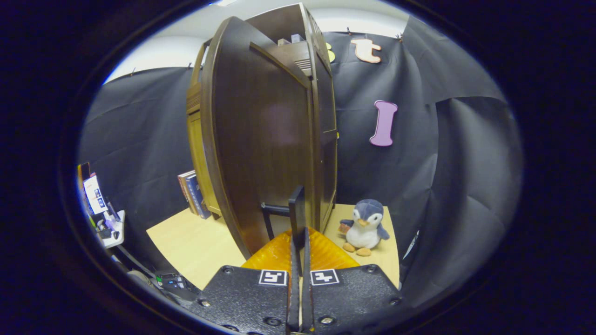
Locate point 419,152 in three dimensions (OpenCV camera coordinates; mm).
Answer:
(729, -126, 673)

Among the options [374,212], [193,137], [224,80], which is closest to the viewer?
[224,80]

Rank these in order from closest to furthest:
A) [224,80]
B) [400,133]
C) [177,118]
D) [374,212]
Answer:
1. [224,80]
2. [374,212]
3. [400,133]
4. [177,118]

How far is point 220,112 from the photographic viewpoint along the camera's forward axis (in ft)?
0.300

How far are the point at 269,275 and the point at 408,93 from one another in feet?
3.442

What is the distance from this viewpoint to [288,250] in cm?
10.1

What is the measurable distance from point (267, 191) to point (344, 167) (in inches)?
30.42

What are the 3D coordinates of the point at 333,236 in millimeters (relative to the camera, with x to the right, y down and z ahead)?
(141, 304, 549)

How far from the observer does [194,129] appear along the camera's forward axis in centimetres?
48.6

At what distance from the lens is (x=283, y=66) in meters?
0.160

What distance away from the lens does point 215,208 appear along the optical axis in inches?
24.32

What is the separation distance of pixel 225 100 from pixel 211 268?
2.000ft

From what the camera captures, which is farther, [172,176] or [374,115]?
[172,176]

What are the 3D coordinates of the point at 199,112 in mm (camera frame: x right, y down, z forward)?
(-404, -270, 456)

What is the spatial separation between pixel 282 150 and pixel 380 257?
528mm

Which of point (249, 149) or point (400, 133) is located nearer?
point (249, 149)

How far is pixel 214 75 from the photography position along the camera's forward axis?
2.88 inches

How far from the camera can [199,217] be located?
0.711 metres

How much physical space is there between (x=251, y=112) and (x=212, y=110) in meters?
0.048

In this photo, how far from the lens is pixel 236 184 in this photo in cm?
11.6

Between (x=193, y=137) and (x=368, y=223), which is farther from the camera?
(x=193, y=137)

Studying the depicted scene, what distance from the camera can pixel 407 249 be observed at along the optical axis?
0.802 m

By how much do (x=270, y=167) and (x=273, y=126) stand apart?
0.055 m
